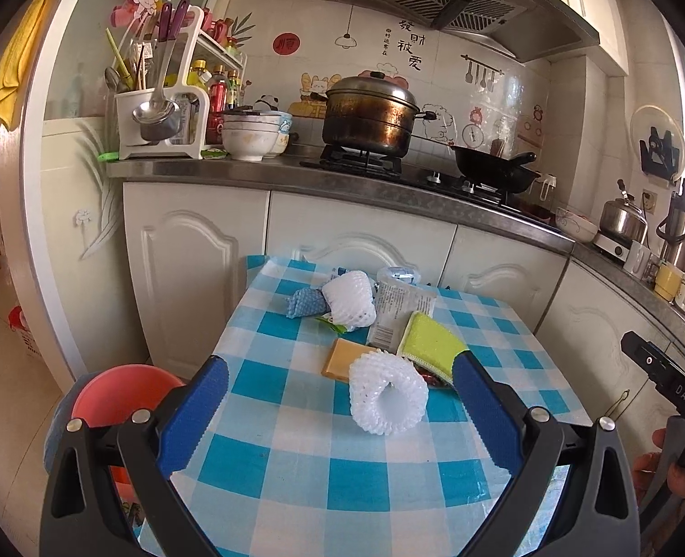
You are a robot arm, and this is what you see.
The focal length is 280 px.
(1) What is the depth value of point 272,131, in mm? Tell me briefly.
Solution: The depth of point 272,131 is 518 millimetres.
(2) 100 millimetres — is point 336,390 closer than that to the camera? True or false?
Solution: false
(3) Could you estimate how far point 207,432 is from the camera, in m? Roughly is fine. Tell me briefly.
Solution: The distance between the lens and point 207,432 is 0.22 metres.
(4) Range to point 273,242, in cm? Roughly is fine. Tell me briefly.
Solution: Point 273,242 sits 59 centimetres from the camera.
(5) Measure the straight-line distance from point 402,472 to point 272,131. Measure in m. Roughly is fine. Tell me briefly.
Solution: A string stretched from point 402,472 to point 272,131 would measure 0.62 metres.
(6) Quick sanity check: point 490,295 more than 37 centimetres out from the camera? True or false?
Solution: true
